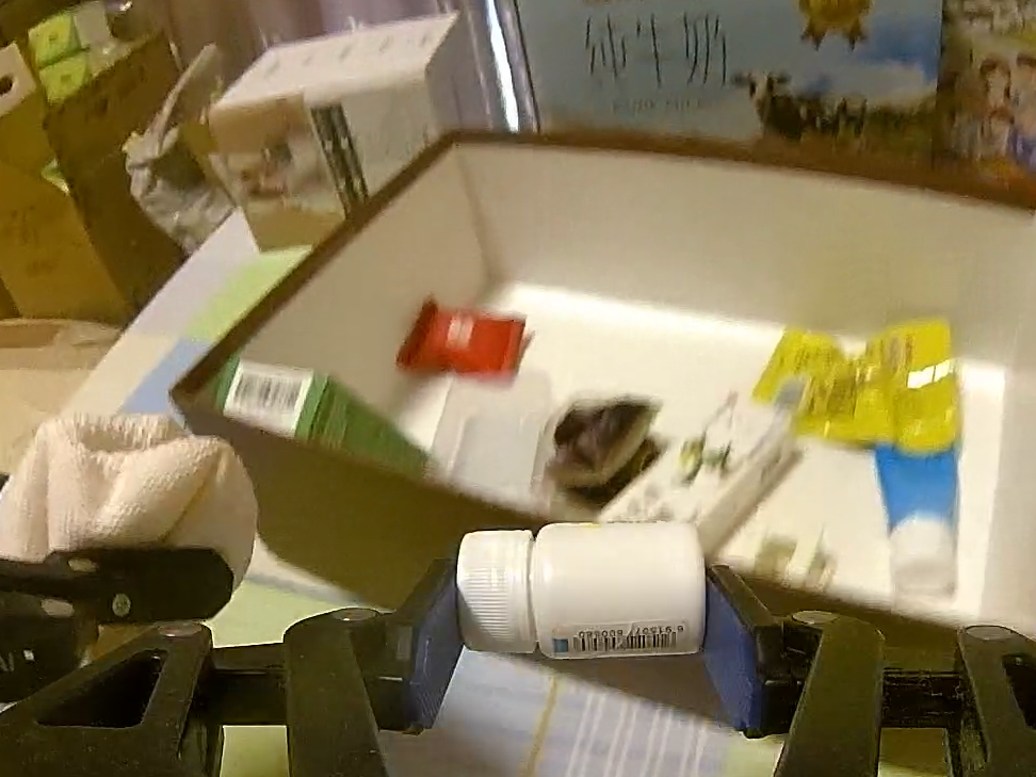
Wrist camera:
Input: Teleop here, how wide is the small white pill bottle so I can set the jaws (centimetres)? A rough figure will do. Answer in a sentence.
Output: From the image, the width of the small white pill bottle is estimated at 2 centimetres.
Input: Let's figure out how wide the red packet is. (Unit: centimetres) A rough figure will do. Answer in a sentence.
Output: The width of the red packet is 4 centimetres.
Input: Depth estimate for the small white pill bottle, please. (Unit: centimetres) A rough figure will do. Answer in a sentence.
Output: The estimated depth of the small white pill bottle from the camera is 13 centimetres.
Input: Work out how long the small white pill bottle is. (Unit: centimetres) A rough figure will do. Answer in a sentence.
Output: The actual length of the small white pill bottle is close to 4 centimetres.
Input: Which has the larger distance to the camera, the brown-rimmed box at (658, 266) or the white cloth at (95, 479)? Answer in a sentence.
Output: In terms of distance to the camera, between the brown-rimmed box at (658, 266) and the white cloth at (95, 479) the larger belongs to the brown-rimmed box.
Input: What is the longest measurement of the red packet (centimetres)? A rough figure will do. Answer in a sentence.
Output: Based on the photo, the length of the red packet is estimated at 7 centimetres.
